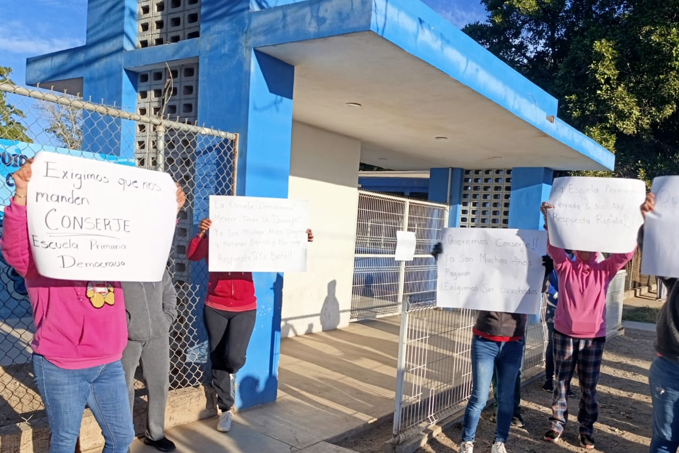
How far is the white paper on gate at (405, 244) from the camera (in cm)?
653.5
